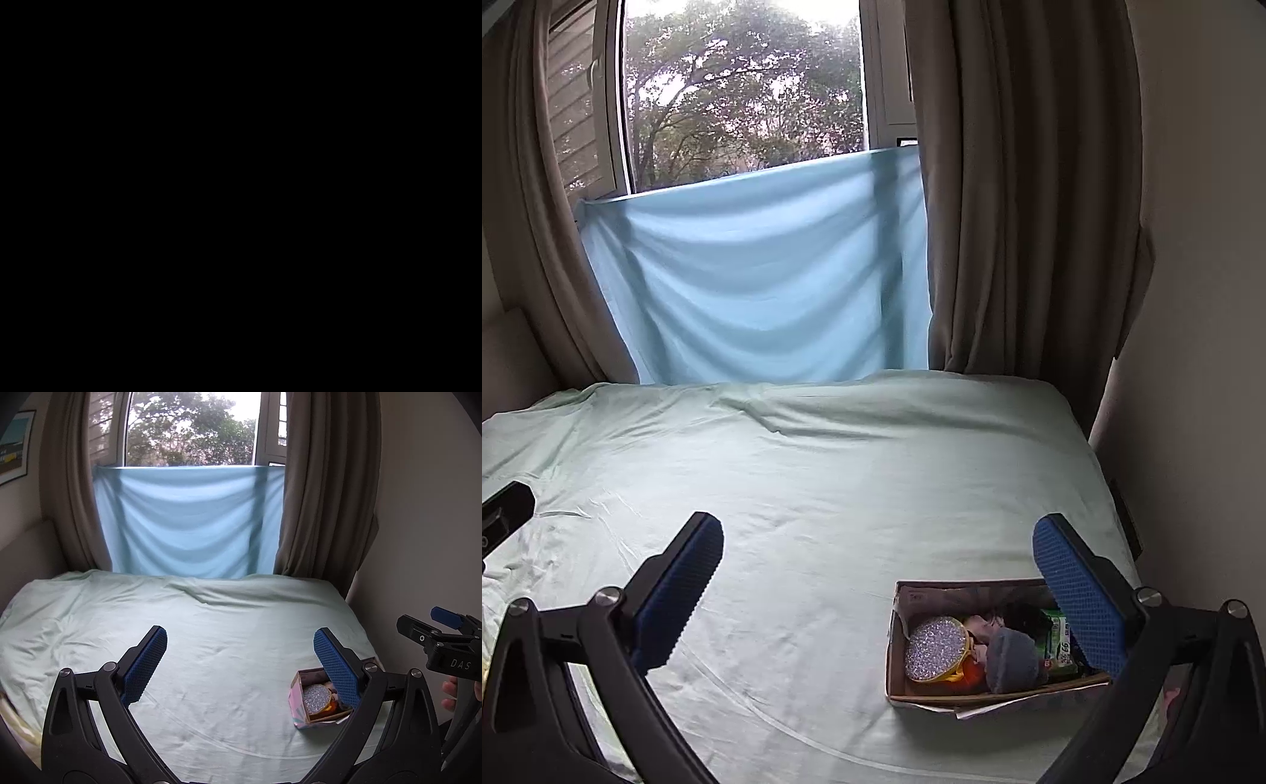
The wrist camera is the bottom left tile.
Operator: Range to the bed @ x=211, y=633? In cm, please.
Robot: approx. 71.9 cm
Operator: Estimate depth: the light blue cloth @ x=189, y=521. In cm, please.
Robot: approx. 99.8 cm
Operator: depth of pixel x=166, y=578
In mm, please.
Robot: approx. 1004 mm
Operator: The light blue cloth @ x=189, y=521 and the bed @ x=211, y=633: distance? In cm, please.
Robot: approx. 63.7 cm
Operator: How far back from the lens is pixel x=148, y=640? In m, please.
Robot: approx. 0.088 m
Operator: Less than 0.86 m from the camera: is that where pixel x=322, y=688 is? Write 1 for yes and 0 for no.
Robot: 1
